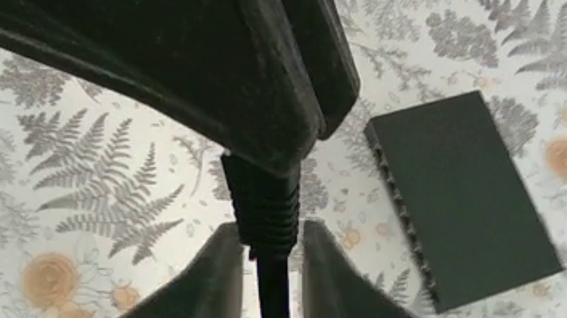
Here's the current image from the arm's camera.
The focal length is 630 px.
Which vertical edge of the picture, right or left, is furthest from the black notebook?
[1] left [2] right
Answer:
[1] left
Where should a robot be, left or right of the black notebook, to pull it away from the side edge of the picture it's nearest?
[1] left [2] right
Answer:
[1] left
